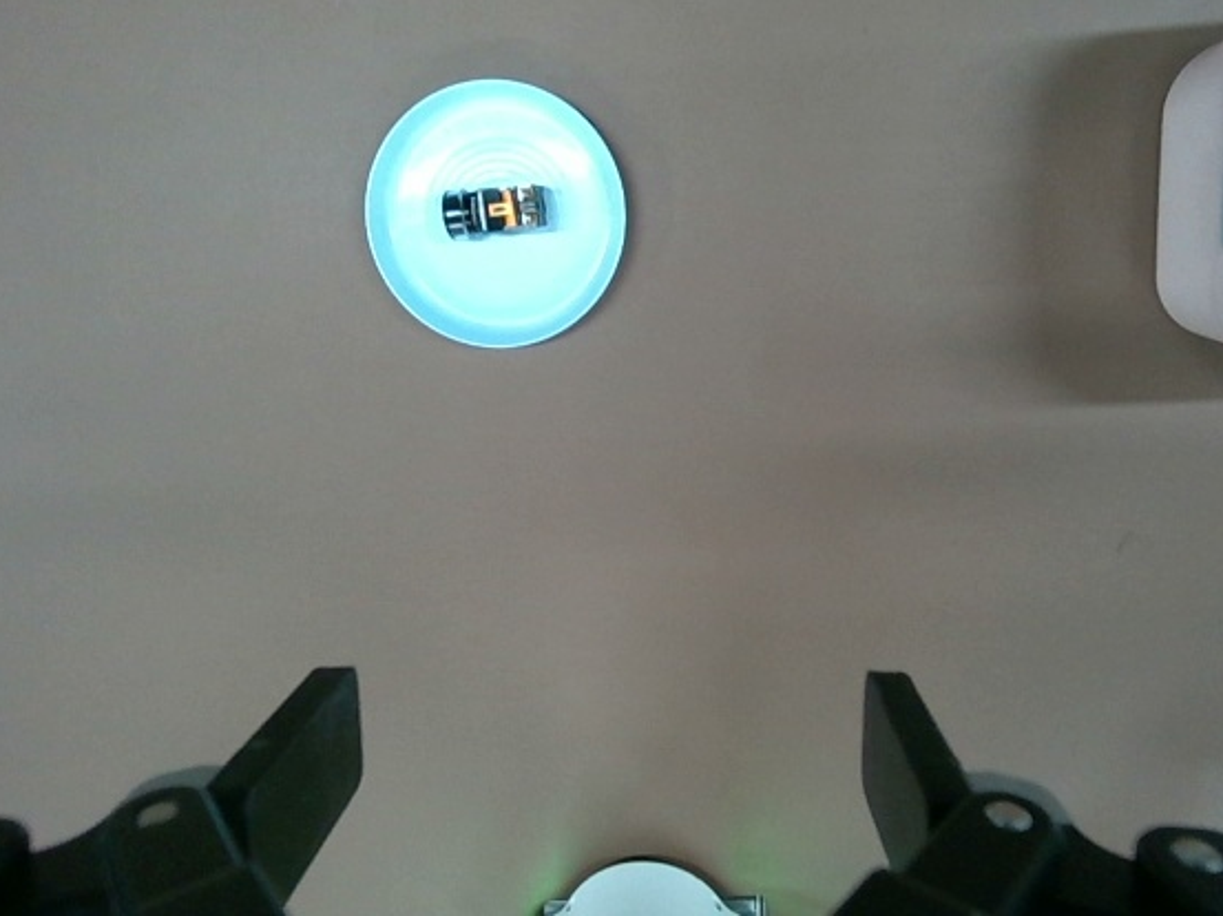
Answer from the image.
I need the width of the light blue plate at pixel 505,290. 18.5 centimeters
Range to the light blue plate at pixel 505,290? 62.7 centimeters
